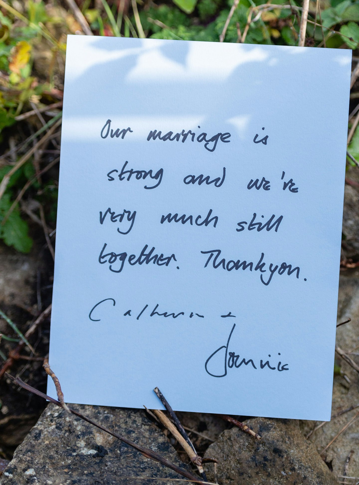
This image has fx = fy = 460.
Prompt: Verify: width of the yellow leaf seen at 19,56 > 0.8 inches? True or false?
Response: False.

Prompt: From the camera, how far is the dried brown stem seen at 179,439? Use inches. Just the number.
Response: 7.3

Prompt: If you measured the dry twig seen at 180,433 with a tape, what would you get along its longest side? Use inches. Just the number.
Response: 1.7

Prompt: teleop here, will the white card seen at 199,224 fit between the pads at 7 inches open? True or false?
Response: True.

